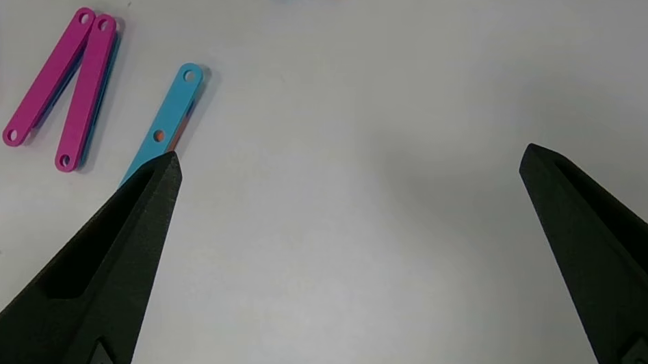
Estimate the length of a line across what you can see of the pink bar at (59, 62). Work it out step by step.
Actual size: about 12.8 cm
Edge pixels: (9, 145), (91, 11)
Size in pixels = sqrt((91 - 9)^2 + (145 - 11)^2) = 157 px
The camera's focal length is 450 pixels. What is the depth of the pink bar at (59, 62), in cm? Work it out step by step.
Distance from the camera = focal length * actual size / size in pixels = 450 * 12.8 / 157 = 36.7 cm
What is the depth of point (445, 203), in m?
0.29
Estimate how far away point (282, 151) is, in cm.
32.0
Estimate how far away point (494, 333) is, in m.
0.27
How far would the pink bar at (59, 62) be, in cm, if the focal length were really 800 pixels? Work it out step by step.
Distance from the camera = focal length * actual size / size in pixels = 800 * 12.8 / 157 = 65.2 cm
